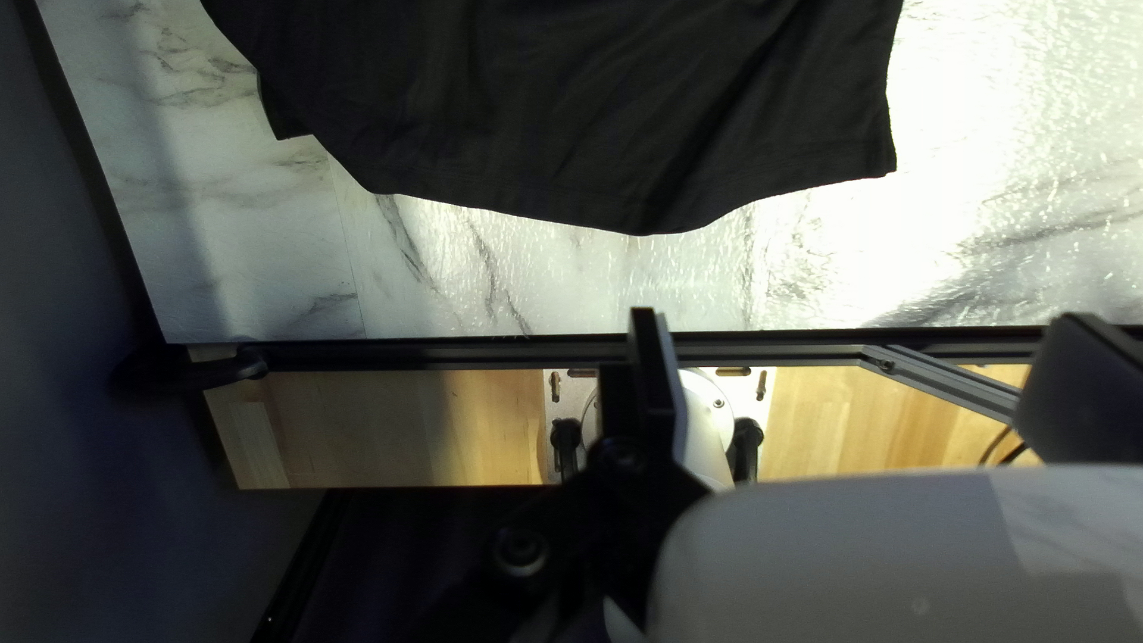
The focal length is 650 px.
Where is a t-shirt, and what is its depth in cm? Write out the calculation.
Position in the image: (613, 115)
Opposite edges: (296, 117), (888, 117)
Span in pixels = 888 - 296 = 592 px
Real span ≈ 37.3 cm
Distance from the camera = focal length · real span / span in pixels = 650 · 37.3 / 592 = 41.0 cm
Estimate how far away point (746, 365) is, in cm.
50.2
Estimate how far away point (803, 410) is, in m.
0.546
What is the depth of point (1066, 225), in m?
0.455
